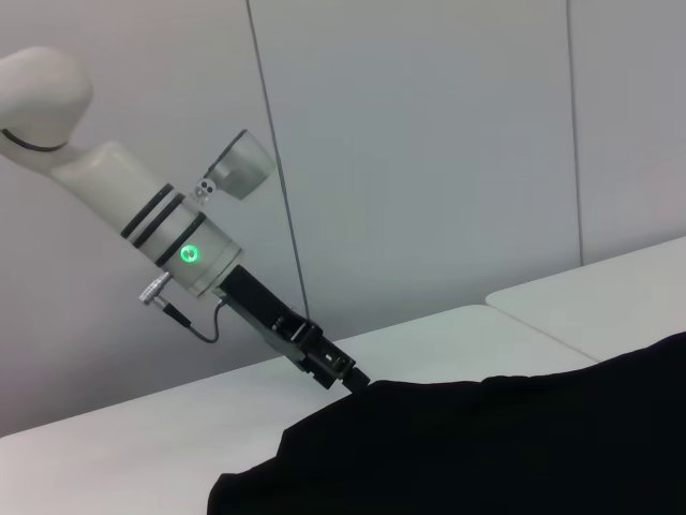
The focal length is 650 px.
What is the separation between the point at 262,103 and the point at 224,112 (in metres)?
0.044

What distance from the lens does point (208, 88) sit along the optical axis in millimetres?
739

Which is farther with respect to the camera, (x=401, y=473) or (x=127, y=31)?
(x=127, y=31)

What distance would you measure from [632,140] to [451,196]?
0.856 ft

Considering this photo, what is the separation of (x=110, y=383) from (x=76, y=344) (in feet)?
0.209

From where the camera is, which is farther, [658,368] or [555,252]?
[555,252]

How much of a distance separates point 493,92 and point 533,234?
199mm

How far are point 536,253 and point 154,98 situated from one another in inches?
20.80

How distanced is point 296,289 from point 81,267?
0.253 meters

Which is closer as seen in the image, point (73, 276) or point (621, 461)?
point (621, 461)

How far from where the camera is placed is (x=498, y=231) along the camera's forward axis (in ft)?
2.850

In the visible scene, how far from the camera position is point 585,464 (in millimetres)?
467

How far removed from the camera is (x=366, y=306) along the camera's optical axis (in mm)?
856

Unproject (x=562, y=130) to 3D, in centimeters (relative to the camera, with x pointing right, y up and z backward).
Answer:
(27.6, 16.7, -84.8)

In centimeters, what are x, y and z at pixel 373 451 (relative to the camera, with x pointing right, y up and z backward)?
(1.9, -15.4, -52.1)

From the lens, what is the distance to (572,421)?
52.2 cm

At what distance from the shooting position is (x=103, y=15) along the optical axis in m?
0.695

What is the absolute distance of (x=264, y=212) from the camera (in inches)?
31.20

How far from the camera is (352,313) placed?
85.5cm

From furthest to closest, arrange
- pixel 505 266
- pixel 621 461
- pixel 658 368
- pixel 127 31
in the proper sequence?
pixel 505 266
pixel 127 31
pixel 658 368
pixel 621 461

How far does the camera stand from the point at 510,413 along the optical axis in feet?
1.766

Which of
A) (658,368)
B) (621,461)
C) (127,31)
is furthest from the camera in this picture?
(127,31)

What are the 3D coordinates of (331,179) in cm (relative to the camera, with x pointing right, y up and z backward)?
(-2.2, 9.8, -79.9)
